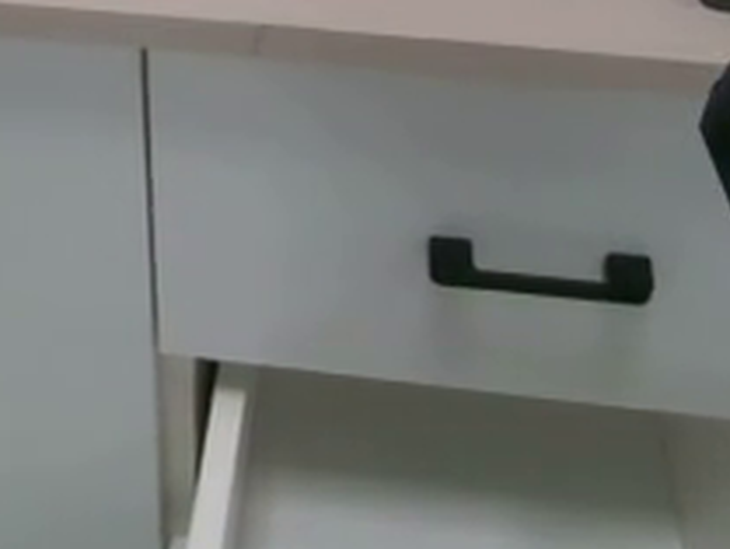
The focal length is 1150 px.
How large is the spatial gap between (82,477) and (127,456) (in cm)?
4.2

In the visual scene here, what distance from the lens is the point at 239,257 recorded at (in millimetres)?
575

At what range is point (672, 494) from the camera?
819 mm

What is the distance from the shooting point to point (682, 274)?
575 millimetres

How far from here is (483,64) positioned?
465mm

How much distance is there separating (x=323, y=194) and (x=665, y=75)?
0.161m

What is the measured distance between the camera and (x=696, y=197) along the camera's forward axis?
539 mm

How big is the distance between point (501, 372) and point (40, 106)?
0.924 ft

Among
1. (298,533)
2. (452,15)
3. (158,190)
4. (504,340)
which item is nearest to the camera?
(452,15)

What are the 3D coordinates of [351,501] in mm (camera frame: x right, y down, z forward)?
(-13, 151, 788)

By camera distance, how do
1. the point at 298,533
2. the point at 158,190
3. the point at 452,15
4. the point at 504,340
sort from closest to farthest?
the point at 452,15, the point at 158,190, the point at 504,340, the point at 298,533

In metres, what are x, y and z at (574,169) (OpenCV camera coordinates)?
(0.091, -0.047, 0.528)

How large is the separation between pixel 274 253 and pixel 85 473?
9.37 inches

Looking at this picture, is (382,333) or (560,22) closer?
(560,22)

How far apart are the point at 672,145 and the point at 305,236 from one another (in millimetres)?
172

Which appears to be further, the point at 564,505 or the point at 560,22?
the point at 564,505

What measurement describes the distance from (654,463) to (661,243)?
0.316 meters

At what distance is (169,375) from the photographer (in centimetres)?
65.1

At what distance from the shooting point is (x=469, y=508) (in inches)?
31.37

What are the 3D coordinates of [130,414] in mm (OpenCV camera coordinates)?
(-139, 82, 671)

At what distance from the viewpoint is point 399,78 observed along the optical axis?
0.492m

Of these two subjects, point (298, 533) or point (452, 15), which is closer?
point (452, 15)

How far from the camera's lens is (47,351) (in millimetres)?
634
